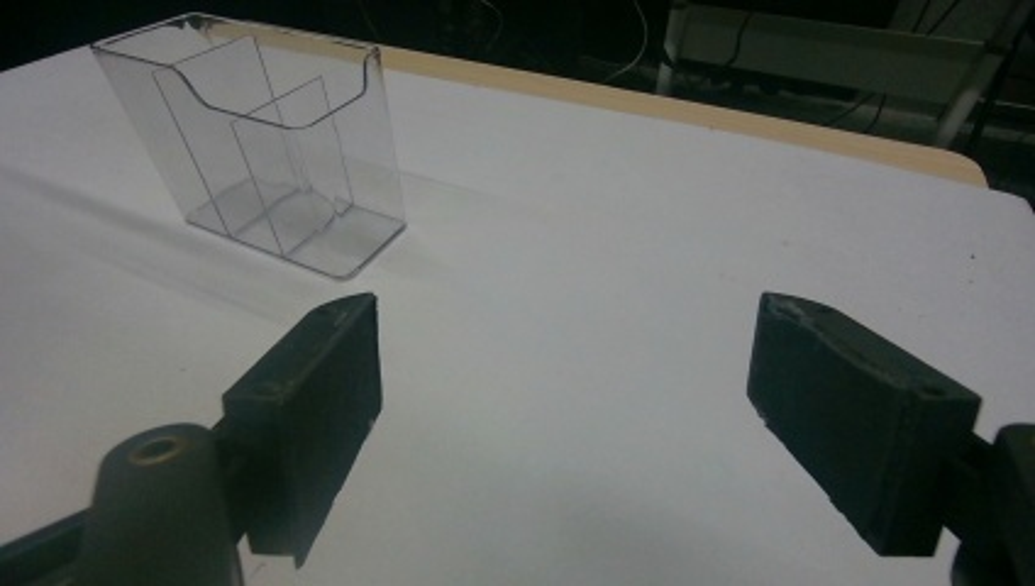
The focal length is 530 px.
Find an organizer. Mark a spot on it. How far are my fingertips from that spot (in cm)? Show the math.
Where the fingertips would meet: pixel (558, 323), depth ≈ 11.2 cm
Organizer: pixel (250, 128), depth ≈ 22.8 cm
Ahead = object depth - fingertip depth = 22.8 - 11.2 = 11.6 cm
Right of the fingertips ≈ -12.4 cm
Down from the fingertips ≈ -7.7 cm
Distance = √(ahead² + right² + down²) = √(11.6² + (-12.4)² + (-7.7)²) = 18.6 cm
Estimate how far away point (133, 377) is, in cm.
23.2
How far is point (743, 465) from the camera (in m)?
0.20
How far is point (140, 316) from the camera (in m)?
0.26
